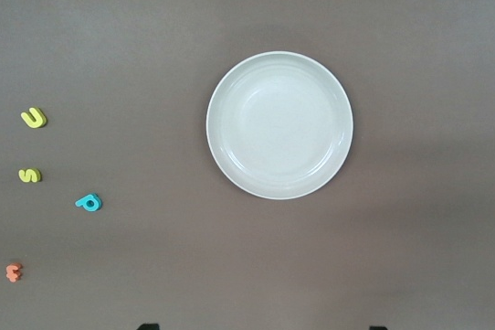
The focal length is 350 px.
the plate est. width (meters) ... 0.20
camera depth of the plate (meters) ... 0.49
